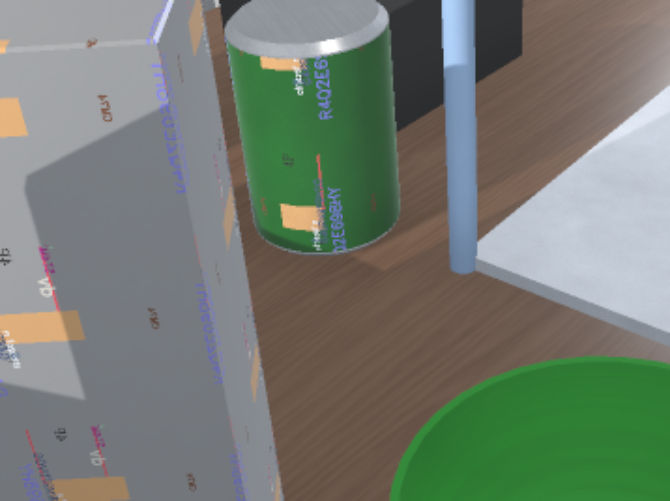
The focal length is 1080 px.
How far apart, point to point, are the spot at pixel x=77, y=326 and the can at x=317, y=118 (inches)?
9.2 inches
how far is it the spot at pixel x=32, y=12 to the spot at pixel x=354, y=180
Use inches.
10.7 inches
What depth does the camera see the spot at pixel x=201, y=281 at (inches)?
10.0 inches
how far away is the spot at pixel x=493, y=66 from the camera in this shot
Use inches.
26.4 inches
